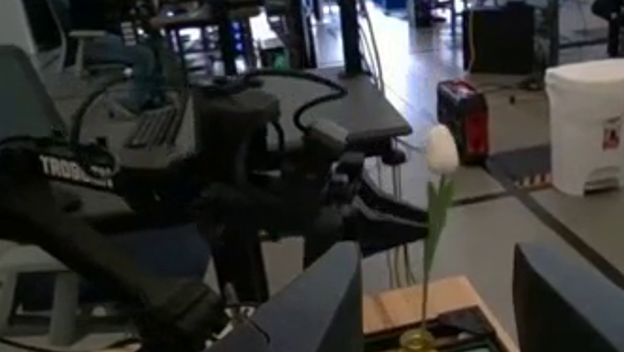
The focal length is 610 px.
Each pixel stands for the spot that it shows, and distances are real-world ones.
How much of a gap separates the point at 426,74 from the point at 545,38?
1113mm

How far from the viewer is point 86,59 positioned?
13.734ft

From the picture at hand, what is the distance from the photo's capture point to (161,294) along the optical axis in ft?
2.217

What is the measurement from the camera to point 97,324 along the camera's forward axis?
1549 millimetres

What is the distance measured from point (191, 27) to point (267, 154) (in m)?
3.401

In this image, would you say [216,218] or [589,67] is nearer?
[216,218]

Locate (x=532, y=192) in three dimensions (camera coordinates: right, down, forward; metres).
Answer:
(1.135, 0.083, 3.041)

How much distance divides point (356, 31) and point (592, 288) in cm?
148.2

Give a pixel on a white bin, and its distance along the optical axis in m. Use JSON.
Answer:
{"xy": [598, 127], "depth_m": 2.784}

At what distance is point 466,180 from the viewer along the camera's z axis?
10.771ft

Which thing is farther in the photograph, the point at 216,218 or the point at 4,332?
the point at 4,332

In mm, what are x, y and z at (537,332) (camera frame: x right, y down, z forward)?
(33, 23, 87)

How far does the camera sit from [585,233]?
2.610m

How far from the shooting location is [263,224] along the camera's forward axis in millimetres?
566

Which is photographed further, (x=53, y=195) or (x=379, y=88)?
(x=379, y=88)

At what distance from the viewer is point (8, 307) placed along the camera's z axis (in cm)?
160.5

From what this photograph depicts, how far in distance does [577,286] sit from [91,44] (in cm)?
451.6

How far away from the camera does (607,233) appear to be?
101.76 inches
